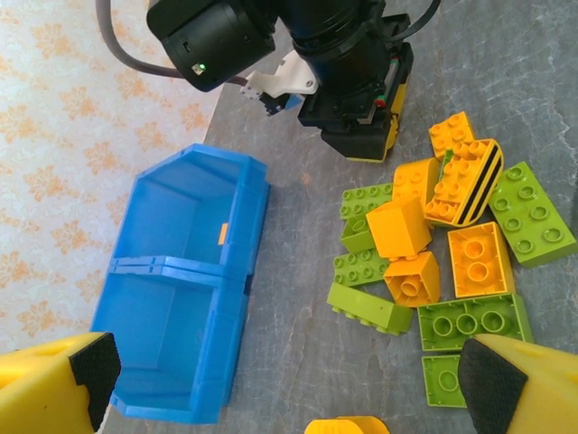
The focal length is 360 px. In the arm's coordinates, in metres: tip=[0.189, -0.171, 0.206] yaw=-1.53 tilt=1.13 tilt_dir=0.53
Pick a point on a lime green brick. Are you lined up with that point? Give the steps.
Lime green brick: pixel (440, 368)
Where the gripper would land if it went straight down: (523, 377)
Error right in the picture: about -0.046 m
Error up in the picture: about 0.007 m
Picture right, in the arm's axes = (cos(yaw), sin(yaw)) = (cos(-1.53), sin(-1.53)) = (0.041, -0.999)
Picture up, in the arm's axes = (-sin(yaw), cos(yaw)) = (0.999, 0.041)
Move = error right * picture right + error up * picture up = -0.046 * (0.041, -0.999) + 0.007 * (0.999, 0.041) = (0.005, 0.046) m
New position = tip + move = (0.189, -0.171) + (0.005, 0.046) = (0.194, -0.125) m
Length of the move = sqrt(0.005^2 + 0.046^2) = 0.046 m
Lined up (within 0.02 m)? 0.046 >= 0.02, so no
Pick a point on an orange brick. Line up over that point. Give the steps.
Orange brick: pixel (412, 279)
Where the gripper would land if it went straight down: (523, 377)
Error right in the picture: about -0.050 m
Error up in the picture: about 0.069 m
Picture right, in the arm's axes = (cos(yaw), sin(yaw)) = (cos(-1.53), sin(-1.53)) = (0.041, -0.999)
Picture up, in the arm's axes = (-sin(yaw), cos(yaw)) = (0.999, 0.041)
Move = error right * picture right + error up * picture up = -0.050 * (0.041, -0.999) + 0.069 * (0.999, 0.041) = (0.067, 0.053) m
New position = tip + move = (0.189, -0.171) + (0.067, 0.053) = (0.256, -0.118) m
Length of the move = sqrt(0.067^2 + 0.053^2) = 0.085 m
Lined up already (within 0.02 m)? 0.085 >= 0.02, so no
